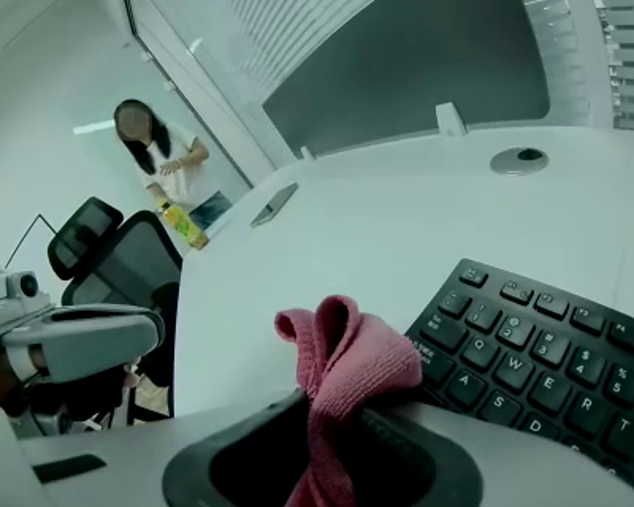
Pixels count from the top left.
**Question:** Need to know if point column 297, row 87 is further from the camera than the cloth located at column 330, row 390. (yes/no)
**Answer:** yes

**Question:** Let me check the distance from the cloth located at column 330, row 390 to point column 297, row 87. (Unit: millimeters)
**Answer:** about 691 mm

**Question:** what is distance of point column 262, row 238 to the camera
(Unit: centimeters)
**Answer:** about 49.5 cm

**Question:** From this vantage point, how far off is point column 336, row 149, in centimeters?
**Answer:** about 65.8 cm

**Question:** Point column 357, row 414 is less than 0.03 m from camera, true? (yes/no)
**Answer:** no

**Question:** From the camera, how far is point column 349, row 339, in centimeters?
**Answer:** about 9.8 cm

